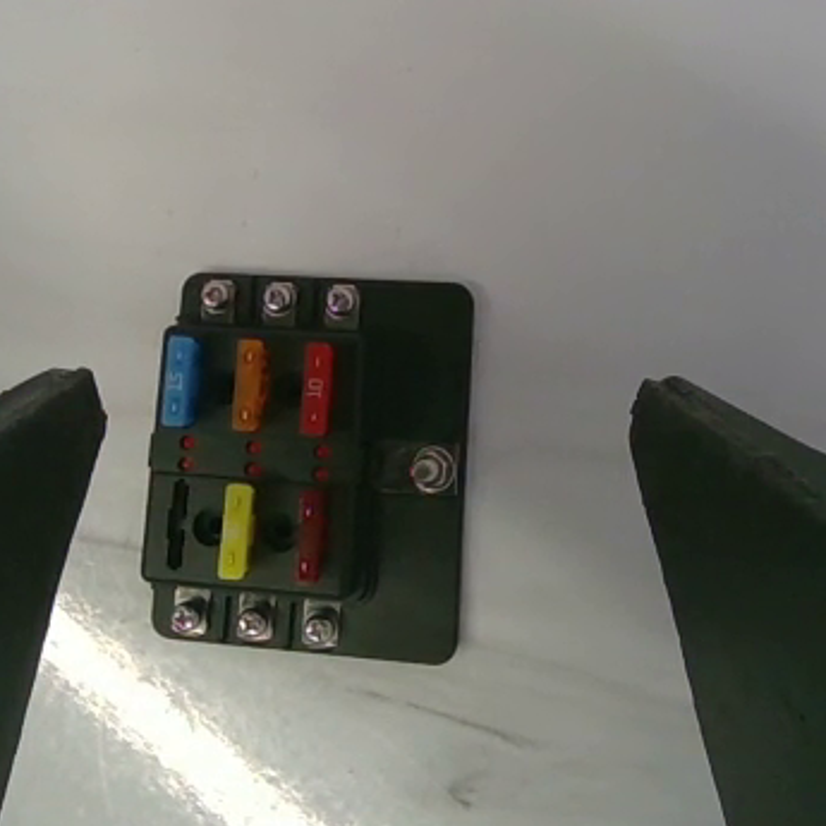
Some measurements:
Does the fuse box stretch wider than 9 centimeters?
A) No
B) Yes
A)
